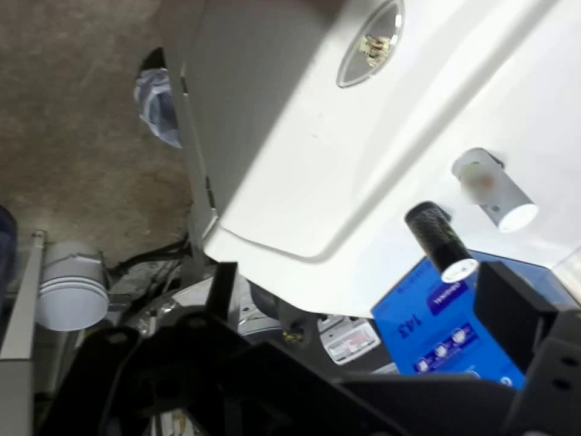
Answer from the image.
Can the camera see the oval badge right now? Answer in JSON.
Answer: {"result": true}
